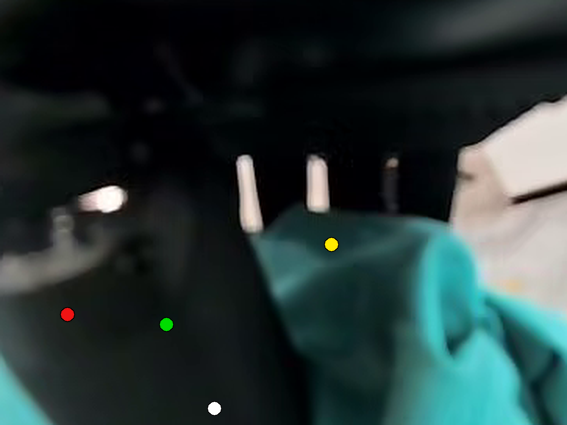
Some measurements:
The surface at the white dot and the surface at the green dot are 0.6 in apart.
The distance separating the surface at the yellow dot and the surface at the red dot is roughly 1.8 in.
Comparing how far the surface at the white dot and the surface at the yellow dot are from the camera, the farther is the surface at the yellow dot.
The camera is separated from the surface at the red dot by 2.3 in.
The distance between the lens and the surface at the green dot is 2.3 in.
